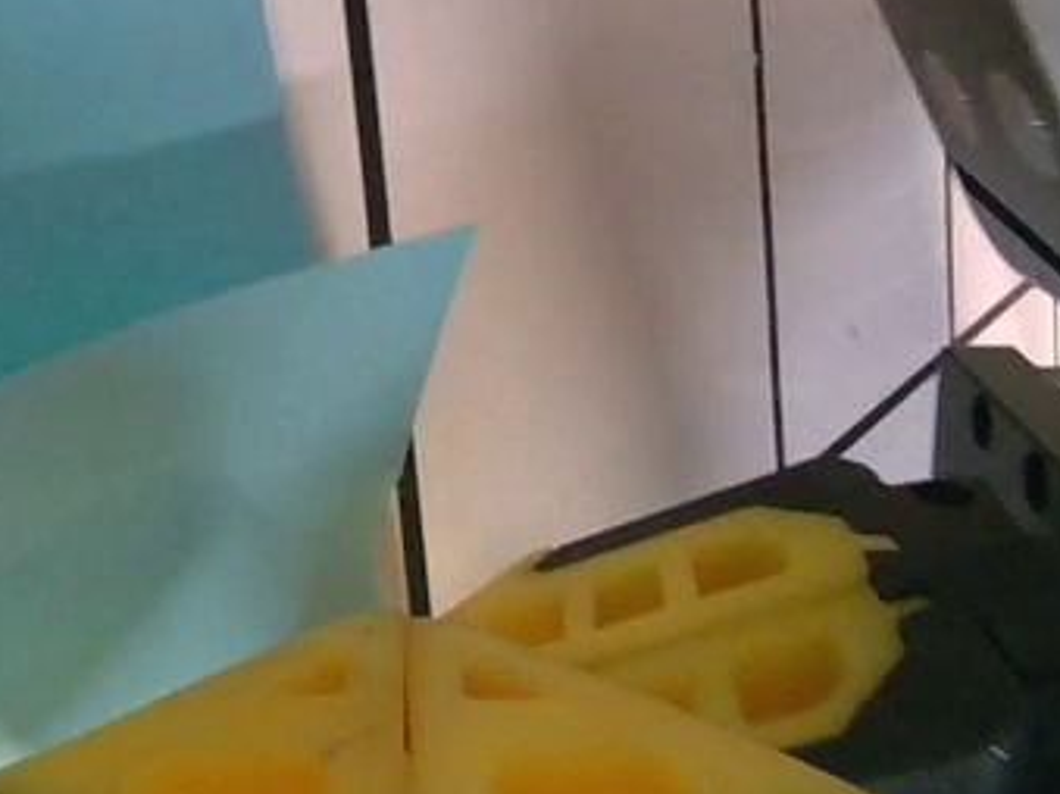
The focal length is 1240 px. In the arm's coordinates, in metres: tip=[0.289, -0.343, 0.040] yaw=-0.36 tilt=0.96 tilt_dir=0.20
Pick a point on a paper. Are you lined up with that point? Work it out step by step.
Paper: at (104, 529)
Spot straight below the gripper: (137, 604)
Offset right in the image ≈ -0.003 m
Offset up in the image ≈ 0.007 m
Image right, in the arm's axes = (cos(yaw), sin(yaw)) = (cos(-0.36), sin(-0.36)) = (0.936, -0.352)
Image up, in the arm's axes = (-sin(yaw), cos(yaw)) = (0.352, 0.936)
Move = offset right × image right + offset up × image up = -0.003 × (0.936, -0.352) + 0.007 × (0.352, 0.936) = (0.000, 0.008) m
Goal = tip + move = (0.289, -0.343) + (0.000, 0.008) = (0.289, -0.335) m
Distance to move = √(0.000² + 0.008²) = 0.008 m
Lined up (within 0.02 m)? 0.008 < 0.02, so yes
